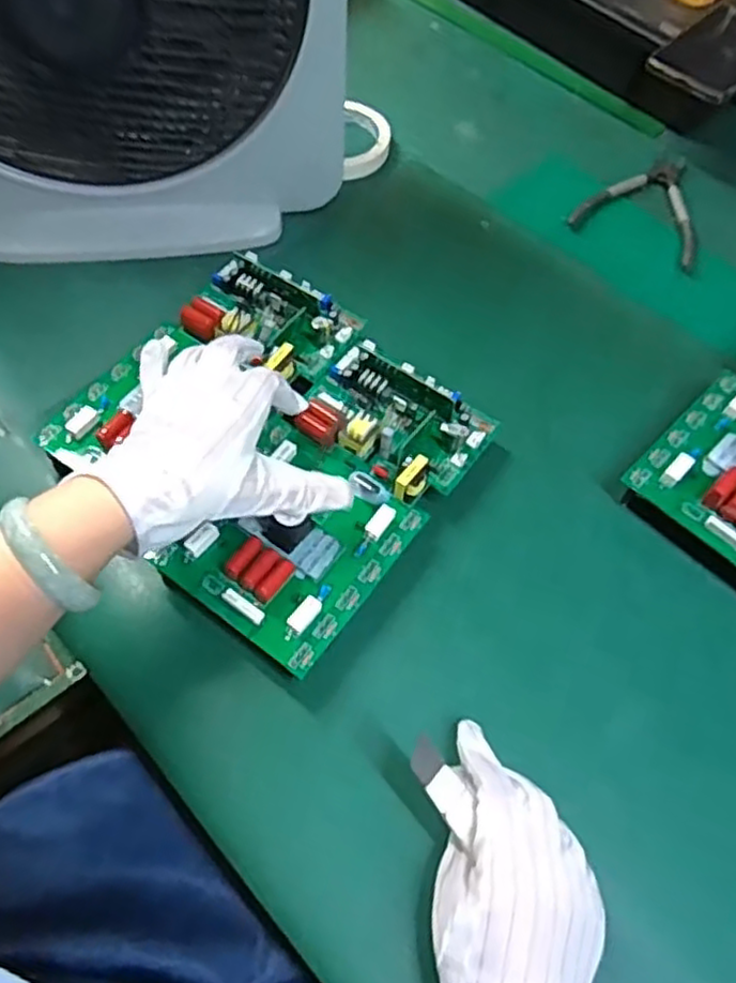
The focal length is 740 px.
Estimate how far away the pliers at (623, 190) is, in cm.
66.6
